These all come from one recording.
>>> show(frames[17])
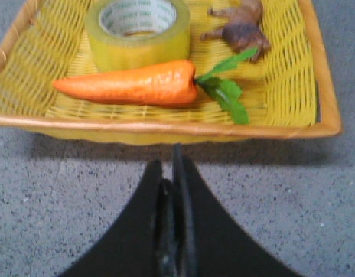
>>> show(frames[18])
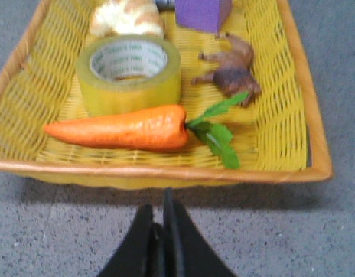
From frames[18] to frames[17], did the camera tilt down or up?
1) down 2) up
1)
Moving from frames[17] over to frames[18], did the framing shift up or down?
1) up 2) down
1)
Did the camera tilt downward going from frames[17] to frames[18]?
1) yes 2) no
2)
